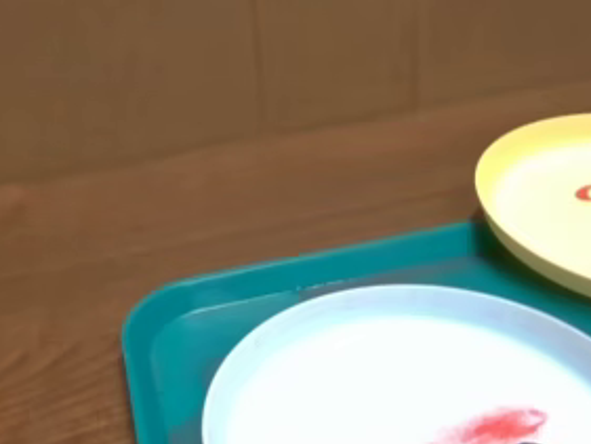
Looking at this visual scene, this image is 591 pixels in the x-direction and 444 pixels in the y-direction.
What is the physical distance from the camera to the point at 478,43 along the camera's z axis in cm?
66.4

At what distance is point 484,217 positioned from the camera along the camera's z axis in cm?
45.9

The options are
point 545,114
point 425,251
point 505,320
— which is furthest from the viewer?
point 545,114

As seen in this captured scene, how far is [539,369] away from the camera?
0.340m

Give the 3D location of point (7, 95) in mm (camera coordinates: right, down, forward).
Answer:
(-241, -107, 545)

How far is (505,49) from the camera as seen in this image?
0.676 meters

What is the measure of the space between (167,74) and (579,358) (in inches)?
15.41

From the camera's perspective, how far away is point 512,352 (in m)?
0.349

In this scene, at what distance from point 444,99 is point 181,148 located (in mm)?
252

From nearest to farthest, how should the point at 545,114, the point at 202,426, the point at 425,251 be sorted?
the point at 202,426, the point at 425,251, the point at 545,114

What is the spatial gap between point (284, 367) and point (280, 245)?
0.134m

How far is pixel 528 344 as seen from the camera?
1.145 feet

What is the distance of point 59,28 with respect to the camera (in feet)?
1.764

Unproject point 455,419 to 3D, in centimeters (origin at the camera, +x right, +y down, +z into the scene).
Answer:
(6.9, 8.7, 31.8)

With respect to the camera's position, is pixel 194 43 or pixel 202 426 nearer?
pixel 202 426

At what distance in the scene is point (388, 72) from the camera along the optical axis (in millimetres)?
649

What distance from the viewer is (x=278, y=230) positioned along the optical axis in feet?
1.578

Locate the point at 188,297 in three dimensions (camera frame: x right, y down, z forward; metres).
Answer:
(-0.063, 0.044, 0.397)

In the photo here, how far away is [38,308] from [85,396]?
9.5cm

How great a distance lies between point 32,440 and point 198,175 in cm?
29.5

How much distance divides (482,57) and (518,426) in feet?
1.429

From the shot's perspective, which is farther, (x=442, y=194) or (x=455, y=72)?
(x=455, y=72)

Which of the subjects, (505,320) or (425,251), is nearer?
(505,320)
